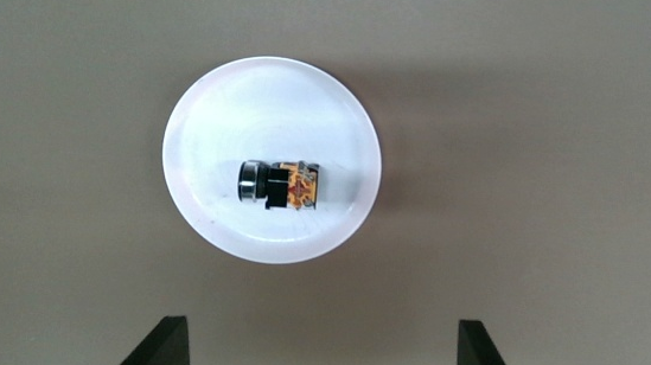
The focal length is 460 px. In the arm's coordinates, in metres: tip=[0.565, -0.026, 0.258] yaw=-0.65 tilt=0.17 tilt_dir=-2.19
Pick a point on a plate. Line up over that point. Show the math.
Plate: pixel (272, 109)
Going straight down, the gripper lands at: (340, 152)
Gap right in the image ≈ -0.057 m
Gap up in the image ≈ 0.039 m
Image right, in the arm's axes = (cos(yaw), sin(yaw)) = (cos(-0.65), sin(-0.65)) = (0.796, -0.605)
Image up, in the arm's axes = (-sin(yaw), cos(yaw)) = (0.605, 0.796)
Move = gap right × image right + gap up × image up = -0.057 × (0.796, -0.605) + 0.039 × (0.605, 0.796) = (-0.022, 0.066) m
New position = tip + move = (0.565, -0.026) + (-0.022, 0.066) = (0.543, 0.040) m
Distance to move = √((-0.022)² + 0.066²) = 0.070 m
Lined up to begin with (within 0.02 m)? 0.070 ≥ 0.02, so no
